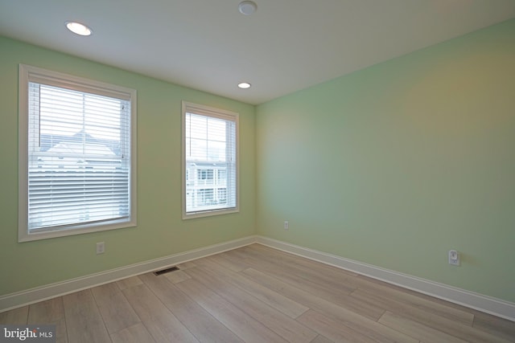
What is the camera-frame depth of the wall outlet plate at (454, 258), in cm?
228.3
